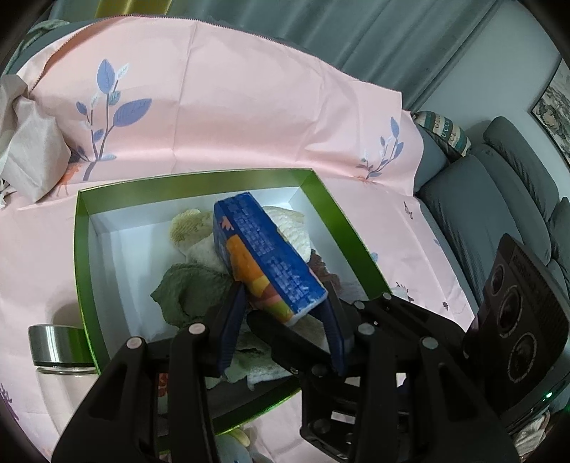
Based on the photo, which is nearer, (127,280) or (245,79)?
(127,280)

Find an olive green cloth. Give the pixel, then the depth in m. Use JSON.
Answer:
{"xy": [192, 289], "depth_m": 0.119}

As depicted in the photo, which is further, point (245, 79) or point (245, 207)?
point (245, 79)

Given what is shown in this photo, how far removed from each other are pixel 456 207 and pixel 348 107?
2.041 ft

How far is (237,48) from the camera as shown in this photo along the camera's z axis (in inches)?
9.29

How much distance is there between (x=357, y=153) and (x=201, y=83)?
14.07 inches

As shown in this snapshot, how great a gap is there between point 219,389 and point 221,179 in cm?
19.9

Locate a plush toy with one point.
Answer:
(235, 445)

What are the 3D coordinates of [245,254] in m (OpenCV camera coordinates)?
(-0.019, 0.010, 0.101)

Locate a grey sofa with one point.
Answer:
(498, 199)

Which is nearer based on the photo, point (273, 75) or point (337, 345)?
point (337, 345)

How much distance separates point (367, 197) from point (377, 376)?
0.456 metres

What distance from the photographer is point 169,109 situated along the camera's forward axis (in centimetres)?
23.8

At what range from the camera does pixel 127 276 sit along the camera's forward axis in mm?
167

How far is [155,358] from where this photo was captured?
0.204 feet

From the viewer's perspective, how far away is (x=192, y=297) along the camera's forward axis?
11.8cm

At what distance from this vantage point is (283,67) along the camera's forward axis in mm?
287

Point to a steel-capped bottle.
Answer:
[57, 342]

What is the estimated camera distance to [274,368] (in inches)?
4.93

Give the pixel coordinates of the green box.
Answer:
(80,249)

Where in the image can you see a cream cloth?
[199,235]

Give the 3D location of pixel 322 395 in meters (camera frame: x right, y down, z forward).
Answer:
(0.016, 0.070, 0.075)

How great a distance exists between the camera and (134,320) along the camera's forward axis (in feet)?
0.491
